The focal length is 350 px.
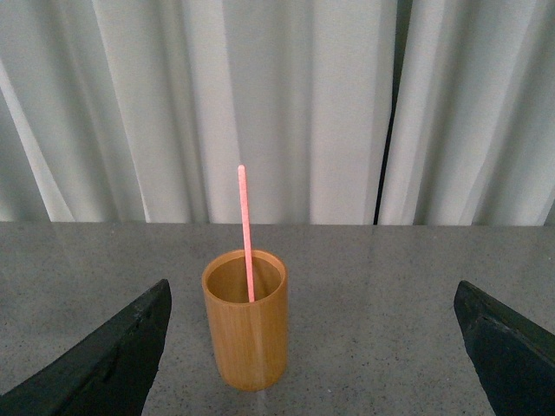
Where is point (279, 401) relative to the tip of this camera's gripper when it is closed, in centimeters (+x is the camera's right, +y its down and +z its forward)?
(-0.6, 17.2, 25.2)

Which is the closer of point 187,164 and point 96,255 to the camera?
point 96,255

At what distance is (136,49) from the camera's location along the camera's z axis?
49.7 cm

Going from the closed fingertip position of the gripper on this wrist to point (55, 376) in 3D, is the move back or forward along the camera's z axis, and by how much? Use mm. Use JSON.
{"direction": "back", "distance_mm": 37}

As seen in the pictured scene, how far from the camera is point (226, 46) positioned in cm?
48.2

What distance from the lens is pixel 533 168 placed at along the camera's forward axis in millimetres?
589

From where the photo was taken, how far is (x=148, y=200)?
0.639 metres

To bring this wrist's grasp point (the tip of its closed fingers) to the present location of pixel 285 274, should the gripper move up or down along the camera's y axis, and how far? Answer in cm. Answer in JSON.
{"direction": "down", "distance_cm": 3.6}

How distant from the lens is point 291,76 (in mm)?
542

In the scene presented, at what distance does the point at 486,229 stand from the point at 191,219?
0.559 metres

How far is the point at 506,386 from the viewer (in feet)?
0.263

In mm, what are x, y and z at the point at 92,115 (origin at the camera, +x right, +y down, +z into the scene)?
(-331, -173, 611)

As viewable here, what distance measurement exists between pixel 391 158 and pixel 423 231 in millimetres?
149

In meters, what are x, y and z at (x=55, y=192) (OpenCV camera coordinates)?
(-0.413, -0.036, 0.634)

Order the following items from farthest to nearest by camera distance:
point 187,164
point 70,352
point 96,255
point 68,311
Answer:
point 187,164 > point 96,255 > point 68,311 > point 70,352

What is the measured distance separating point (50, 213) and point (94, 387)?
28.63 inches

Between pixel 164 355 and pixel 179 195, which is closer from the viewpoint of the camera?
pixel 164 355

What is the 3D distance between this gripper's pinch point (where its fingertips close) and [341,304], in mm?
391

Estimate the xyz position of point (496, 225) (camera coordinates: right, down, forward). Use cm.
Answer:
(40.7, 2.5, 63.8)

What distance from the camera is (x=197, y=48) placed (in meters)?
0.501

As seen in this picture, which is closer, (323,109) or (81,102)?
(323,109)

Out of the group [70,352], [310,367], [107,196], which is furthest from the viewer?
[107,196]

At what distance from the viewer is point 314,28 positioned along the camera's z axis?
48.8cm

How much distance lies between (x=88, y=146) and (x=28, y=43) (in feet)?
0.573

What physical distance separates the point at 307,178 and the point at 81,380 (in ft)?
1.927

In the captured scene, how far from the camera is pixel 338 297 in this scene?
0.481 m

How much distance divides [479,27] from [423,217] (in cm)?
33.1
